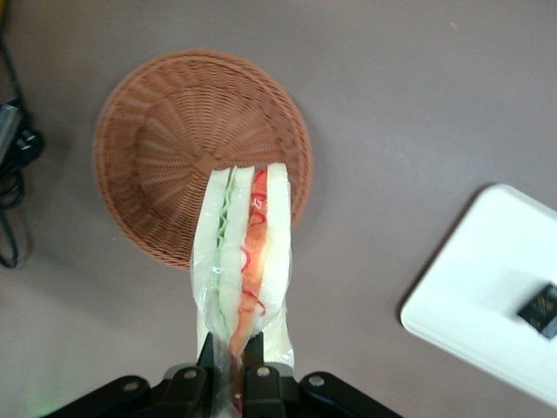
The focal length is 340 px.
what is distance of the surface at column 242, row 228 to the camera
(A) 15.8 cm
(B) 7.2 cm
(A)
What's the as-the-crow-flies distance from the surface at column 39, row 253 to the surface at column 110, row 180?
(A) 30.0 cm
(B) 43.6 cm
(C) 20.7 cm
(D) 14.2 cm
(C)
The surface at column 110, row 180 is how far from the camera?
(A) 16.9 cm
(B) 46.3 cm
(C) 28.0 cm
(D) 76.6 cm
(B)
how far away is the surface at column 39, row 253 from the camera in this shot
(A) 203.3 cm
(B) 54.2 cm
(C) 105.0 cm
(B)
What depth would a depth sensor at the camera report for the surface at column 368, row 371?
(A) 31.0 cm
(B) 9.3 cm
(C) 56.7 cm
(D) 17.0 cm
(C)
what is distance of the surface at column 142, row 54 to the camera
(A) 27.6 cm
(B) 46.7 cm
(B)
